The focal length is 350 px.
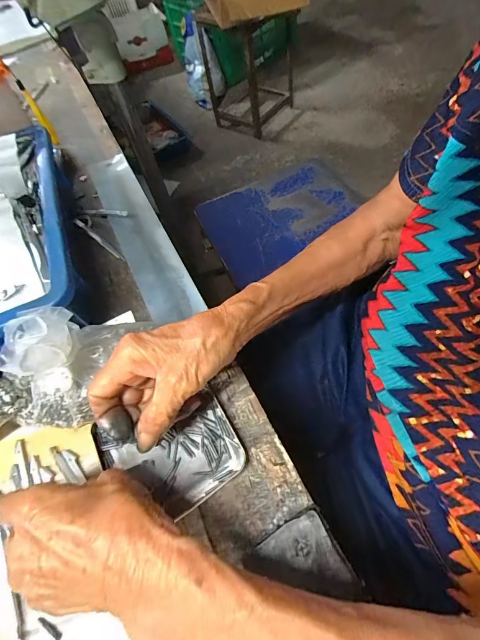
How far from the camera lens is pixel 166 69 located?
6.608 feet

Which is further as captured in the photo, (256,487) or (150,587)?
(256,487)

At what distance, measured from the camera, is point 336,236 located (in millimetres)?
315

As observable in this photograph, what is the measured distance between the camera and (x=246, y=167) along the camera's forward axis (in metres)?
1.40

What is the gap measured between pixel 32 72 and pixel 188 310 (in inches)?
28.90

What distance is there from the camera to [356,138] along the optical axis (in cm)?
135.7

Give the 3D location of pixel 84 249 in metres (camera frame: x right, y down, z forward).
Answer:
(-0.184, -0.089, 0.416)

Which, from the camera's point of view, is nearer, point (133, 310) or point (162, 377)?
point (162, 377)

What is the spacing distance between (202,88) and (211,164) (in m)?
0.55

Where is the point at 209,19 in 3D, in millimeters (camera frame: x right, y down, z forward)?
(-132, -1294, 1307)

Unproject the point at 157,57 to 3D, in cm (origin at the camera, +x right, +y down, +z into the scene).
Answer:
(-55.7, -177.9, 211.0)

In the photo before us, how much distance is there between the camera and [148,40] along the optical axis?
208.1cm

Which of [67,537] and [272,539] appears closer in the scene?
[67,537]

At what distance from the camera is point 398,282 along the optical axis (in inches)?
10.48

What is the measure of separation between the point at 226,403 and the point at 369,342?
12.9cm

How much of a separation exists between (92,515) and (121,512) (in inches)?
0.63

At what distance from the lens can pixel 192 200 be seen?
1.41 meters

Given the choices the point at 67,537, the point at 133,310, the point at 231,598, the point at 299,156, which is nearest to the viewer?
the point at 231,598

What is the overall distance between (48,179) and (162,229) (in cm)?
12.9

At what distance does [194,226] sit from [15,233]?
37.79 inches

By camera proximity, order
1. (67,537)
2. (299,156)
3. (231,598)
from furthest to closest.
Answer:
1. (299,156)
2. (67,537)
3. (231,598)

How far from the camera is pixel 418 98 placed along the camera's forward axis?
1.43 metres

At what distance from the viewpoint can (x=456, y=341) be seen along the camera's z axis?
0.22 meters
